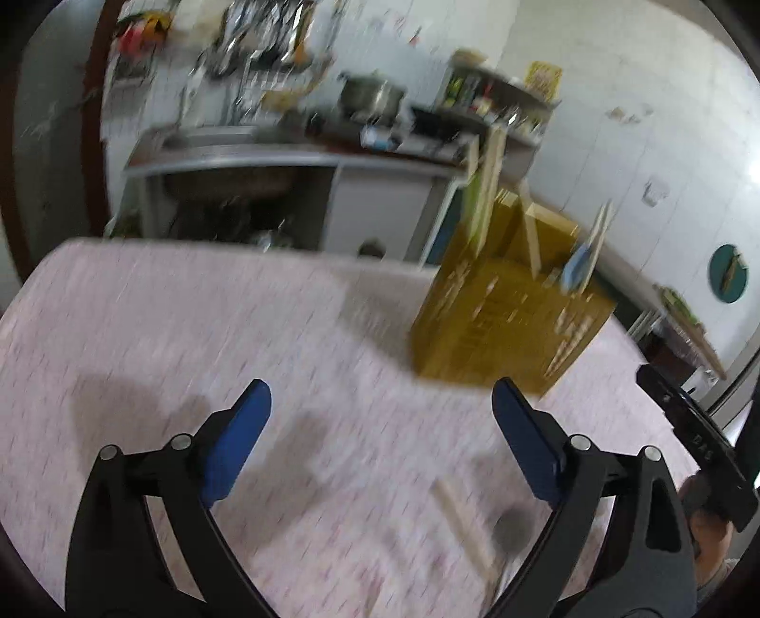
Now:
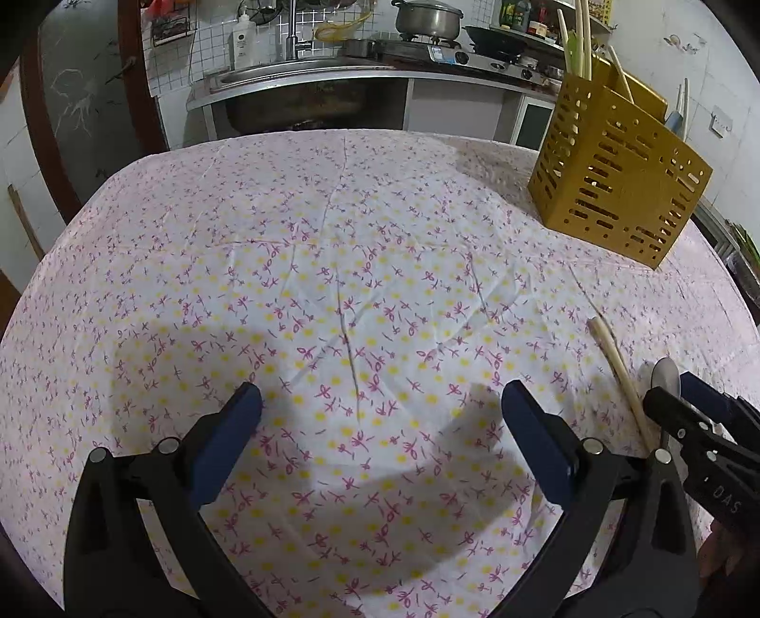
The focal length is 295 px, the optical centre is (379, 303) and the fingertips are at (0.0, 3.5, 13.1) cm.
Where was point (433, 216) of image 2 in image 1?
[299, 388]
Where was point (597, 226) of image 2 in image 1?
[473, 373]
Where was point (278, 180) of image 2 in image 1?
[176, 326]
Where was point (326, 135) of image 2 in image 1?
[227, 263]
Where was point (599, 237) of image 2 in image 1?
[475, 381]
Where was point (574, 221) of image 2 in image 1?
[446, 375]
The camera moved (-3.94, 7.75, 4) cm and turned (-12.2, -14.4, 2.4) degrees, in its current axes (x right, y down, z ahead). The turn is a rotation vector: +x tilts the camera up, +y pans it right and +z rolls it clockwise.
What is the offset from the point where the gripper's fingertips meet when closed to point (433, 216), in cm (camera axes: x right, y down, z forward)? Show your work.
In image 1: (299, 388)
Lens distortion: too large to triangulate
Depth by eye ~ 19.4 cm
Right of the camera ~ 3.7 cm
Down from the camera ~ -6.0 cm
Offset = (right, down, depth) - fingertips = (3.7, -6.0, 19.4) - (0.0, 3.5, 13.1) = (3.7, -9.5, 6.3) cm
Would closing now pinch that exact spot? no
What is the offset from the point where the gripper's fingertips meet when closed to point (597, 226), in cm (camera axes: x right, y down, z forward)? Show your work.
In image 1: (473, 373)
Lens distortion: too large to triangulate
Depth by eye ~ 19.3 cm
Right of the camera ~ 18.5 cm
Down from the camera ~ -6.5 cm
Offset = (right, down, depth) - fingertips = (18.5, -6.5, 19.3) - (0.0, 3.5, 13.1) = (18.5, -10.0, 6.2) cm
Would closing now pinch that exact spot? no
